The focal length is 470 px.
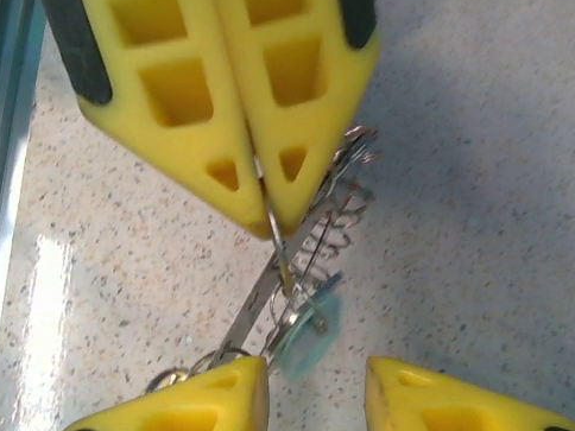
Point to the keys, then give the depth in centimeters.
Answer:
(311, 336), 26.1 centimeters

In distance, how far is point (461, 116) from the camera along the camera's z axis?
340 mm

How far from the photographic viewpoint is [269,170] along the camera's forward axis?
8.3 centimetres

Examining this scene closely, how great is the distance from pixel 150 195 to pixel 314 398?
0.153 metres

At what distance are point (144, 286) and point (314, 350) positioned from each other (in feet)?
0.333

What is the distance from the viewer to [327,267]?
280 mm

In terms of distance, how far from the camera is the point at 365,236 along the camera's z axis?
0.953 feet

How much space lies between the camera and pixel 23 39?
1.115ft

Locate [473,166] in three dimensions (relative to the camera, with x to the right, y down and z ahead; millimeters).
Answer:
(131, -34, 321)

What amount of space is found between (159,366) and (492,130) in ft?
0.907

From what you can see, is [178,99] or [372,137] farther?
[372,137]

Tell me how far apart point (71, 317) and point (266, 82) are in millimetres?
223

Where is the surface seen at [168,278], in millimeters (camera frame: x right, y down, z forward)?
(-68, 36, 268)

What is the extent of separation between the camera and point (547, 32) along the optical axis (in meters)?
0.390

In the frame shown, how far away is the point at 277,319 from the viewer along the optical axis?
263mm

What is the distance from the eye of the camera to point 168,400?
0.244 feet

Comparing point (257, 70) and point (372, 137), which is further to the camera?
point (372, 137)
